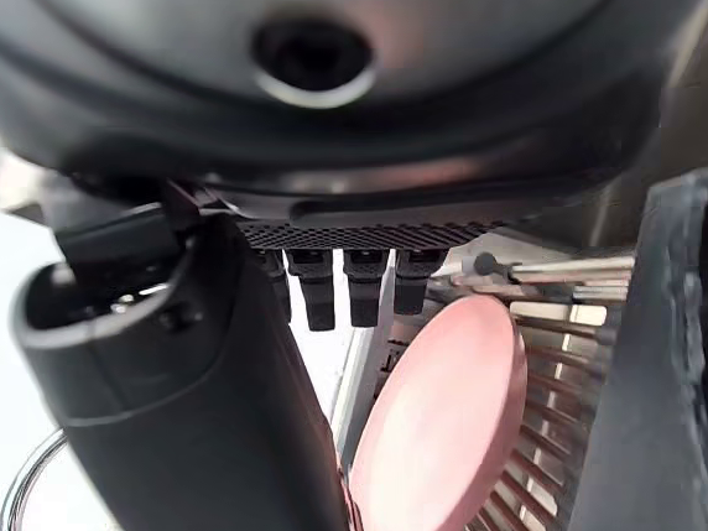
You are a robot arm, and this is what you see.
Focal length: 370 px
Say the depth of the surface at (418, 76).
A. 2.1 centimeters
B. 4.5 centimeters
B. 4.5 centimeters

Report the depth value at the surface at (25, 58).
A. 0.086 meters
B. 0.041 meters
B. 0.041 meters

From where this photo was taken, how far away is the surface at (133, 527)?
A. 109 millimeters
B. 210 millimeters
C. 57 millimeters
C. 57 millimeters

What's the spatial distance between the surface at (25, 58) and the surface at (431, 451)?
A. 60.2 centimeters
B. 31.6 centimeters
B. 31.6 centimeters

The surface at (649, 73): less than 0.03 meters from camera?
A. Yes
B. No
B. No

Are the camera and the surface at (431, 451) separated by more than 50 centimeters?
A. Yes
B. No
B. No

